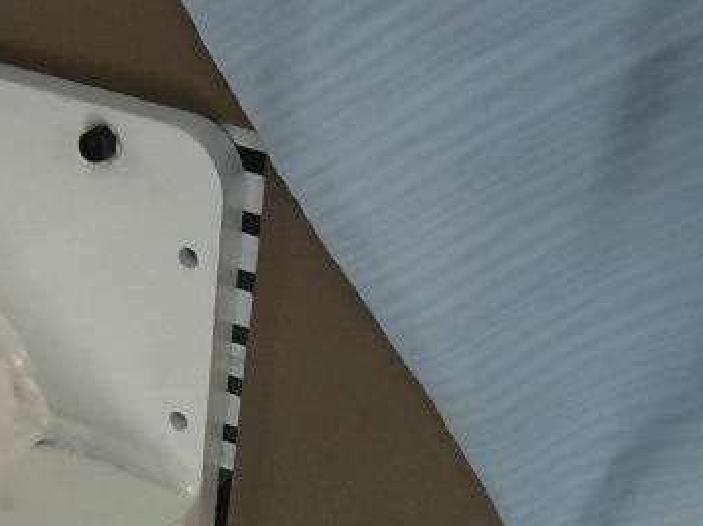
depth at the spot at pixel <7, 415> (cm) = 34
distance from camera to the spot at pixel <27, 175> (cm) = 30
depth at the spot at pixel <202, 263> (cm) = 29
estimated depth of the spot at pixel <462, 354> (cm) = 27
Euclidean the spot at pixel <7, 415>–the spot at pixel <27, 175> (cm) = 9
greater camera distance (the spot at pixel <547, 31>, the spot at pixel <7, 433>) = spot at pixel <7, 433>
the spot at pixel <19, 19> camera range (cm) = 29
